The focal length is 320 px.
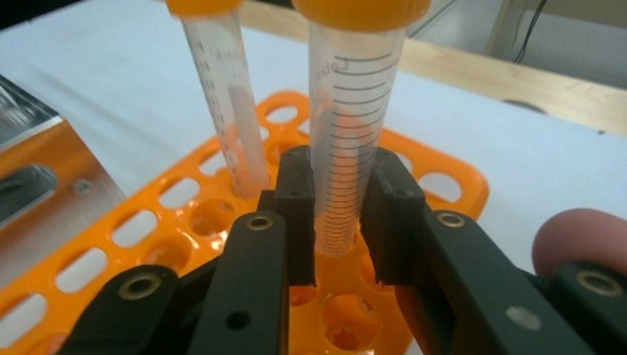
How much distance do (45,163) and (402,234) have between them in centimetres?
15.9

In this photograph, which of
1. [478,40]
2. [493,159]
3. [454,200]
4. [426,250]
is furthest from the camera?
[478,40]

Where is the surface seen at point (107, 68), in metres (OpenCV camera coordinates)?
(-0.205, -0.108, 0.317)

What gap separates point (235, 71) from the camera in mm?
101

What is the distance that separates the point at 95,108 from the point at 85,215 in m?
0.145

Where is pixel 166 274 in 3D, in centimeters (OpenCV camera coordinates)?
(-2.8, 1.9, 6.2)

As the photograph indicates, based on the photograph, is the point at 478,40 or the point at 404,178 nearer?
the point at 404,178

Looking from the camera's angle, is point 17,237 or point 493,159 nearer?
point 17,237

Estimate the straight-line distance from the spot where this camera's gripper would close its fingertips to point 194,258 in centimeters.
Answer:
5.6

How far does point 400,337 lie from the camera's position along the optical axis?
0.321 feet

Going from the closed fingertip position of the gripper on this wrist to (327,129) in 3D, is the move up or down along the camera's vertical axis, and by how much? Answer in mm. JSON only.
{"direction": "up", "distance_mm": 17}

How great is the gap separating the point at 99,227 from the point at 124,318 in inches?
3.80

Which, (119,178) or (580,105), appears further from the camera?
(580,105)

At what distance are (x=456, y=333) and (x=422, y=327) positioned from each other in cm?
1.7

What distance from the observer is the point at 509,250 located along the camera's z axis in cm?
16.6

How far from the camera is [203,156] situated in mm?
155

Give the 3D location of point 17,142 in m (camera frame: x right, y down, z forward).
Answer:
(-0.124, -0.014, 0.133)

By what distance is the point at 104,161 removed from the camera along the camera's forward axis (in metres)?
0.229

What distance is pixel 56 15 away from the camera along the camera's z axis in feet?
1.343

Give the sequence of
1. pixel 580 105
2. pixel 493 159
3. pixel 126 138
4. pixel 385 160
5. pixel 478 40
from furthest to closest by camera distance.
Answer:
pixel 478 40
pixel 580 105
pixel 126 138
pixel 493 159
pixel 385 160

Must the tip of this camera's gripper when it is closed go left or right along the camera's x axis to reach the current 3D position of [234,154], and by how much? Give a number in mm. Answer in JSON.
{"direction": "left", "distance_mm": 39}

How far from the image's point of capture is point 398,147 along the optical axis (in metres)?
0.152

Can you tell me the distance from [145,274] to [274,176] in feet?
0.265

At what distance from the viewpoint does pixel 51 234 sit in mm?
160

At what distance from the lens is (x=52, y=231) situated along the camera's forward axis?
159 millimetres

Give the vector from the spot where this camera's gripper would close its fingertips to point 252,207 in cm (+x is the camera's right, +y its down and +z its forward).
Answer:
(-3.4, 0.6, 2.1)

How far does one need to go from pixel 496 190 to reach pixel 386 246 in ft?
0.481
